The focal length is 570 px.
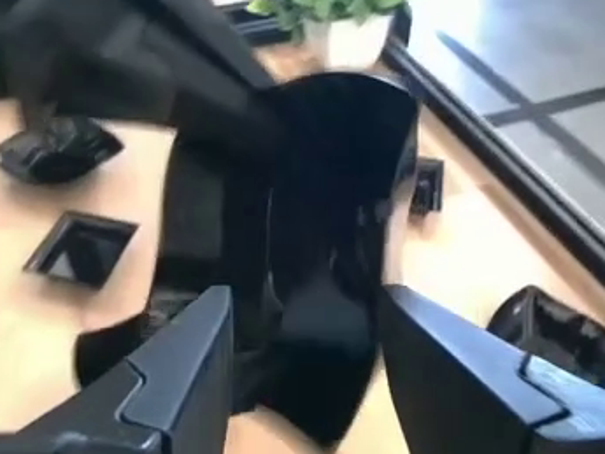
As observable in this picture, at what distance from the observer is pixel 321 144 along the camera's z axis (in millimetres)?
159

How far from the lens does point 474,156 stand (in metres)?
0.512

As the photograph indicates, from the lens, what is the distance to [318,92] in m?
0.158

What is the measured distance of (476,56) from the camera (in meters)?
2.265

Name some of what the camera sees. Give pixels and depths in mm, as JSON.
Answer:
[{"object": "plate", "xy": [330, 223], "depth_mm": 157}]

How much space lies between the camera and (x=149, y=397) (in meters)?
0.064

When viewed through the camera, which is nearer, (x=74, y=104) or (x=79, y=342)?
(x=74, y=104)

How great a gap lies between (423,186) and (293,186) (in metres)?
0.315

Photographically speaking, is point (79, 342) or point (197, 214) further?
point (79, 342)

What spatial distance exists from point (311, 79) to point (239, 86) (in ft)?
0.067

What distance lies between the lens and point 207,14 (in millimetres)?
158

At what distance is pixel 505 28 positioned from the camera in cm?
243.3

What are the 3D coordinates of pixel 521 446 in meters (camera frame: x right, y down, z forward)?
(0.023, 0.023, 0.062)

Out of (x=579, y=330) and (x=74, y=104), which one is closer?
(x=74, y=104)

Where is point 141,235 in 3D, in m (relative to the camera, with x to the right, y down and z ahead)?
(-0.124, 0.007, 0.429)

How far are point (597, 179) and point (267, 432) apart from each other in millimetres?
1746

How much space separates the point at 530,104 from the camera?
2.050 m
